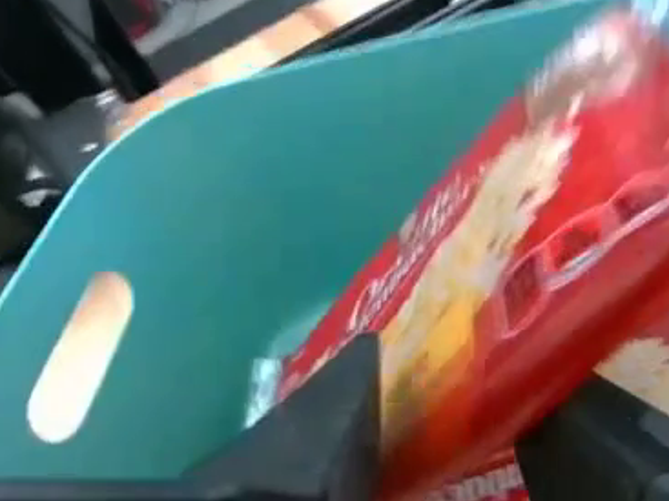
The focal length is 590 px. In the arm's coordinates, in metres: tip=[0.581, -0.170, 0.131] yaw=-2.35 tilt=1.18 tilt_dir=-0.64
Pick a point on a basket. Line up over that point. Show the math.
Basket: at (234, 214)
Where the gripper would land: (452, 352)
Gap right in the image: about -0.098 m
Gap up in the image: about 0.123 m
Image right, in the arm's axes = (cos(yaw), sin(yaw)) = (cos(-2.35), sin(-2.35)) = (-0.703, -0.711)
Image up, in the arm's axes = (-sin(yaw), cos(yaw)) = (0.711, -0.703)
Move = gap right * image right + gap up * image up = -0.098 * (-0.703, -0.711) + 0.123 * (0.711, -0.703) = (0.156, -0.017) m
Goal = tip + move = (0.581, -0.170) + (0.156, -0.017) = (0.737, -0.187) m
Length of the move = sqrt(0.156^2 + (-0.017)^2) = 0.157 m
Lined up before moving (within 0.02 m)? 0.157 >= 0.02, so no
